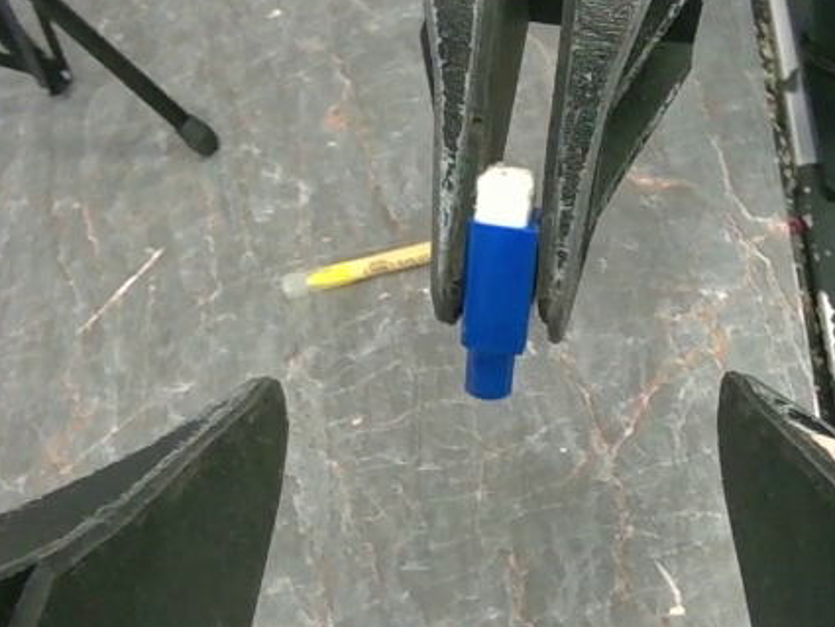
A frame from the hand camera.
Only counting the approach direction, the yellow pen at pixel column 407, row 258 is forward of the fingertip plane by 23 cm.
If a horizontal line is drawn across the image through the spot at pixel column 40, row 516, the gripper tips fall above it.
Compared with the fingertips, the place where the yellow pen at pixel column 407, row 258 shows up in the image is higher.
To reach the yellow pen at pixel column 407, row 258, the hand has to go left.
